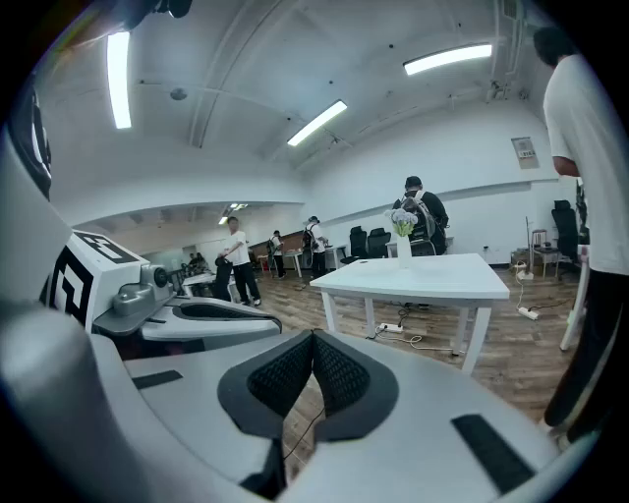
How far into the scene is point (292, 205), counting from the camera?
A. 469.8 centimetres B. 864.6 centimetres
A

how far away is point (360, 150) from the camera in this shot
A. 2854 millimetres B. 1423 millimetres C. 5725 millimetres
A

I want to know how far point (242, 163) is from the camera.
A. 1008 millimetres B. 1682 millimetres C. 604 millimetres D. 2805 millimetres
D

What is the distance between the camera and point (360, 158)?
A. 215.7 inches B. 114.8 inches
B

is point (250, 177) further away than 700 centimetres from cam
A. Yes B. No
B

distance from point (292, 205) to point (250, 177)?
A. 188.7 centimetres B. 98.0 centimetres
A

